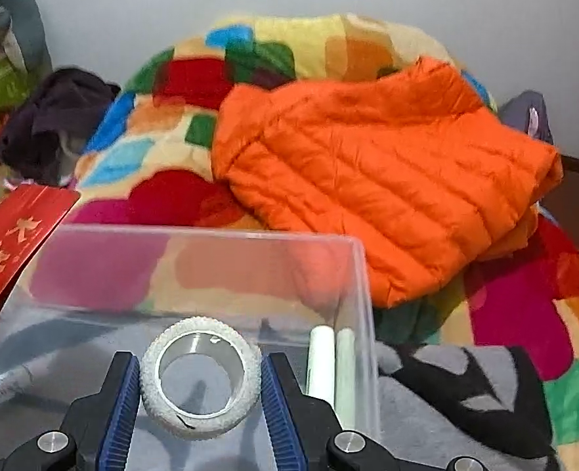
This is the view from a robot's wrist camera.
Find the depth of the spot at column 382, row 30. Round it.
around 75 centimeters
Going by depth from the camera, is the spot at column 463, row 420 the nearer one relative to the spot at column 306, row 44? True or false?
true
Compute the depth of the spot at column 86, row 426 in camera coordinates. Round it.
around 7 centimeters
